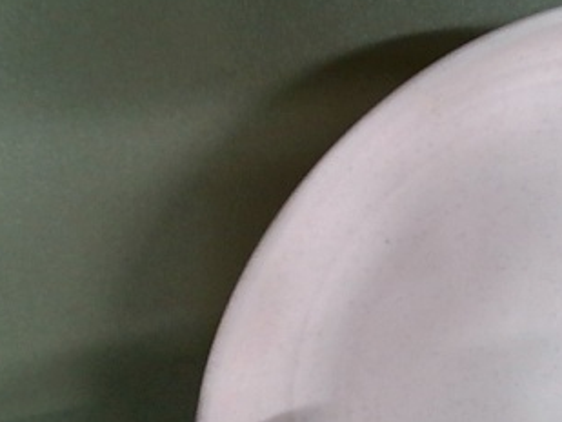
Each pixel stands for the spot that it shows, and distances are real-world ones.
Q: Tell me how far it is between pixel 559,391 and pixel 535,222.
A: 53 mm
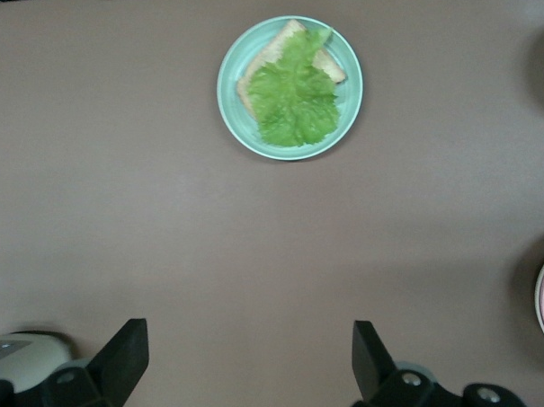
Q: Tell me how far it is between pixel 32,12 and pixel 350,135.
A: 518 mm
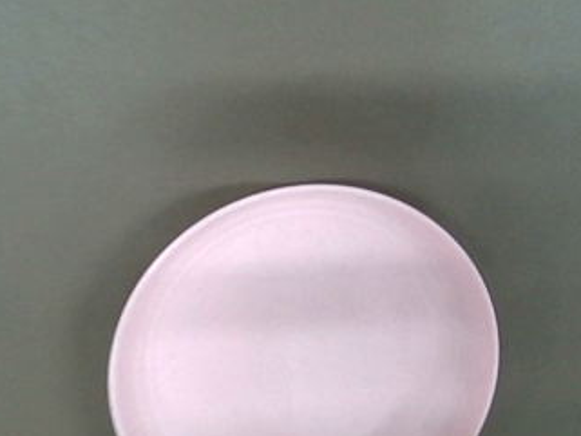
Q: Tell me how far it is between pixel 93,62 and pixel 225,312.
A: 137 mm
